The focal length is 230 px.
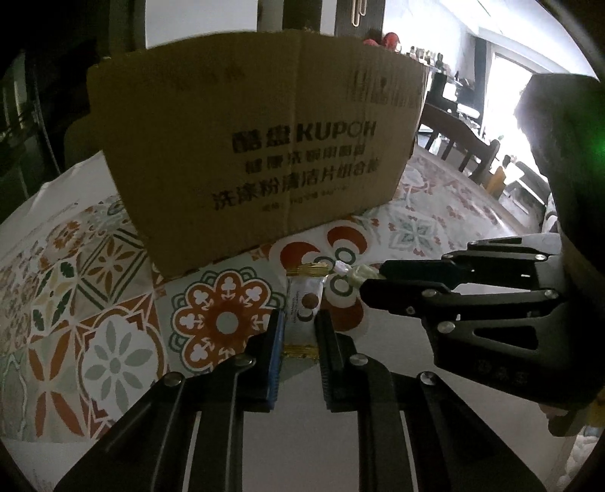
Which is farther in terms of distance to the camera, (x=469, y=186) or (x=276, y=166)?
(x=469, y=186)

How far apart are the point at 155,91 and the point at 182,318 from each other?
0.435 feet

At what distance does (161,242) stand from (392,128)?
182 millimetres

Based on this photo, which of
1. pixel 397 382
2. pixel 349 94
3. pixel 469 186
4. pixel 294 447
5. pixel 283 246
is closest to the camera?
pixel 397 382

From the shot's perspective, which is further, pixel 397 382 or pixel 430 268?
pixel 430 268

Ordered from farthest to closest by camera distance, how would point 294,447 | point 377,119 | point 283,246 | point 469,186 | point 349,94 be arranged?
point 469,186
point 283,246
point 377,119
point 349,94
point 294,447

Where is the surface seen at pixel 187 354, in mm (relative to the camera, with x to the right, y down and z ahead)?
(-68, 59, 122)

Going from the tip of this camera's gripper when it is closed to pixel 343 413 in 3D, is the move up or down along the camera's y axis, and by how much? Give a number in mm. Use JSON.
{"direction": "down", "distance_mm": 51}

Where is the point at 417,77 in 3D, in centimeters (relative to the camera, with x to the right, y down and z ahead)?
(8.8, -13.4, 11.8)

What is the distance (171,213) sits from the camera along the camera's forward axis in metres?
0.116

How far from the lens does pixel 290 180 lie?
0.472 ft

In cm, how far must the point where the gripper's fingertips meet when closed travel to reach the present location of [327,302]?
2.8

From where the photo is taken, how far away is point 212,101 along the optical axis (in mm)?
84

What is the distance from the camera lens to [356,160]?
15.8 cm

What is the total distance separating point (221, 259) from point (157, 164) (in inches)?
3.60

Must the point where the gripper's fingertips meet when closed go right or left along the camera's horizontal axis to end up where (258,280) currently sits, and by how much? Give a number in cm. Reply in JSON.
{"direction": "left", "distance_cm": 2.9}

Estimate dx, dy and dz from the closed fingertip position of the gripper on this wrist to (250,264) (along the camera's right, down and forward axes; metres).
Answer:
(-0.036, -0.029, 0.038)

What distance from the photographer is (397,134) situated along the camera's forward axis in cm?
15.7

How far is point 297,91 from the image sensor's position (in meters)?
0.099

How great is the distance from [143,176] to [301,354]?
4.91 inches

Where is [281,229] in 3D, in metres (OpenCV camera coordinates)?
(-0.014, -0.021, 0.177)

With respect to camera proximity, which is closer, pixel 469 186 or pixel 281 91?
pixel 281 91

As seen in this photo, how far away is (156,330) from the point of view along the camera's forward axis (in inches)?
5.05

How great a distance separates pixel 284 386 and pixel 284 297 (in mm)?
59

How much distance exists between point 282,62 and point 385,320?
6.41 inches

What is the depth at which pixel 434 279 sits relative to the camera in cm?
12.0

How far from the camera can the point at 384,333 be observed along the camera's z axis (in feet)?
0.451
